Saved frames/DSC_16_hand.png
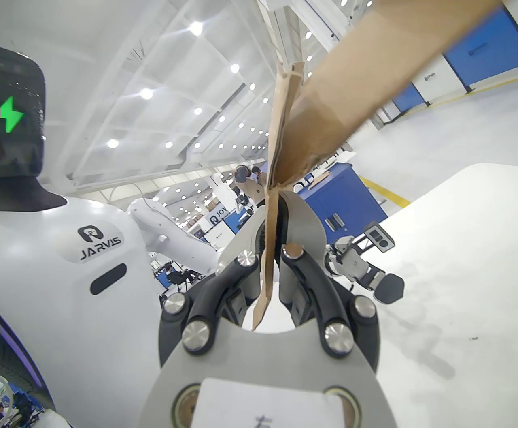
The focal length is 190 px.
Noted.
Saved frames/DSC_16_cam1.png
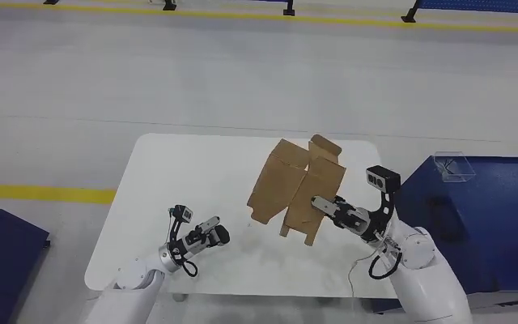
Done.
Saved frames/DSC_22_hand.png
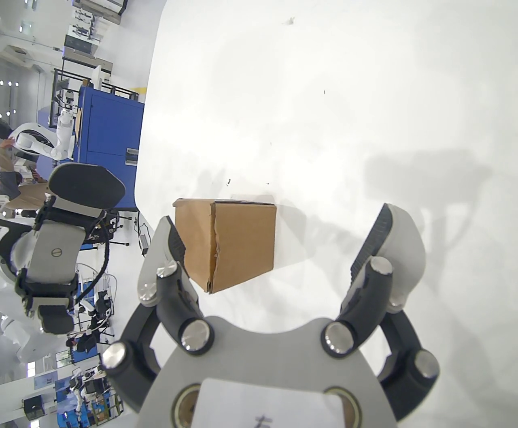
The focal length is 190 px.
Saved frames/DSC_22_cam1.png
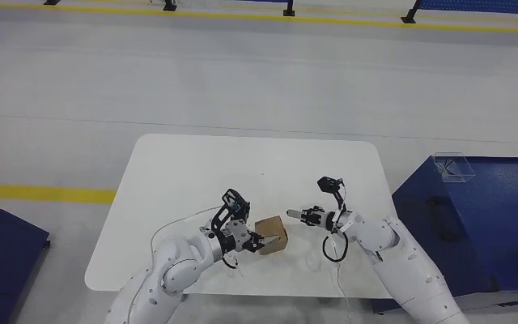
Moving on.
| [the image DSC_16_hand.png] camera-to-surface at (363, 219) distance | 1.32m |
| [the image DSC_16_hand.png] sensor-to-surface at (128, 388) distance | 0.27m |
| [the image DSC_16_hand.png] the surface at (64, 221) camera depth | 0.27m |
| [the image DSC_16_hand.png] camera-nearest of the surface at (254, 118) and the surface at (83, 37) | the surface at (83, 37) |
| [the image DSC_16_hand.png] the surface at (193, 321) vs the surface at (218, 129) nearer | the surface at (193, 321) |
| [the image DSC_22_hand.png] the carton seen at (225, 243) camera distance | 0.17m |
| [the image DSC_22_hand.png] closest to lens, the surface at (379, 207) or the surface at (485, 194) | the surface at (485, 194) |
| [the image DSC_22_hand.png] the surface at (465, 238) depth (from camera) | 0.12m |
